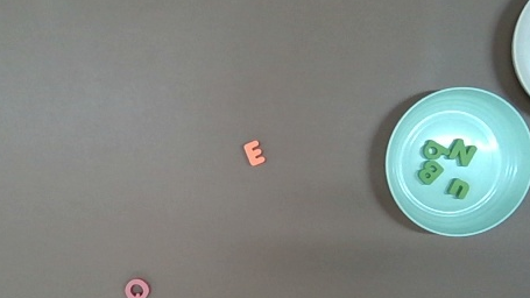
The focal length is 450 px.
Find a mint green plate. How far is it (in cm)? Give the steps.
Pixel: (477, 116)
Edges: (460, 87), (460, 235)
Size in the image = 235 - 87 = 148 px
Physical size ≈ 19.7 cm
Distance = focal length · physical size / size in the image = 450 · 19.7 / 148 = 59.9 cm
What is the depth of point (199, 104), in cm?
61.6
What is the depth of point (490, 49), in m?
0.609
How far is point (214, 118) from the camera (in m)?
0.618
